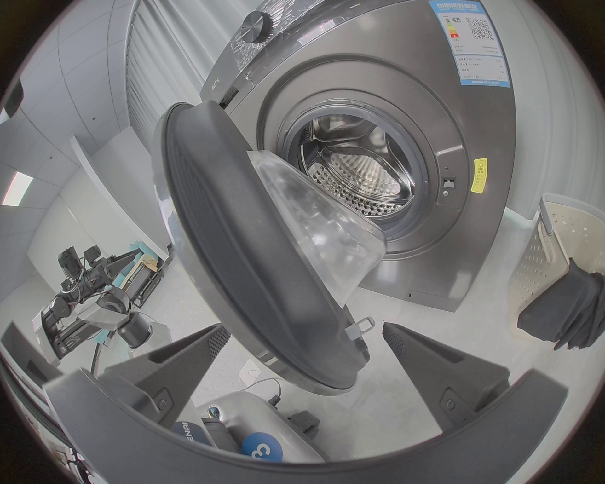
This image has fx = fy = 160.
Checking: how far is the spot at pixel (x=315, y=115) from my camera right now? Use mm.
236
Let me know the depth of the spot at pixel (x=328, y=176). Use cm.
63.6
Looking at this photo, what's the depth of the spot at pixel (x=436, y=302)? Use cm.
40.1
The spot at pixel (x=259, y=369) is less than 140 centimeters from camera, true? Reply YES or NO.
YES.
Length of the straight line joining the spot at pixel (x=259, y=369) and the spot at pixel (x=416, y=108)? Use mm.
887
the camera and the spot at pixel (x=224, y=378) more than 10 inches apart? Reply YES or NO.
YES.
